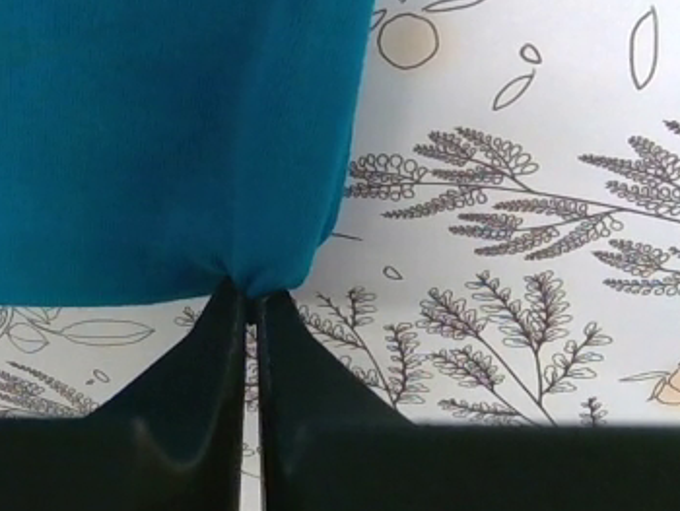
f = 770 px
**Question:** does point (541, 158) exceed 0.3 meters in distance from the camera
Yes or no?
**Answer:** no

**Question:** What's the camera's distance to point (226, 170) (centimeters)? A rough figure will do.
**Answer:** That's 13 centimeters.

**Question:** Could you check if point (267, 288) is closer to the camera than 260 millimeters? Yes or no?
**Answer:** yes

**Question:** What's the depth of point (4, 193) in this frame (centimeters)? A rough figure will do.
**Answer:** Somewhere near 13 centimeters.

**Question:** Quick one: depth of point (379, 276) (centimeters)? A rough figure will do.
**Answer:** Somewhere near 15 centimeters.

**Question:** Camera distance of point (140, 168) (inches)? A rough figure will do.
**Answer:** It's about 5 inches away.

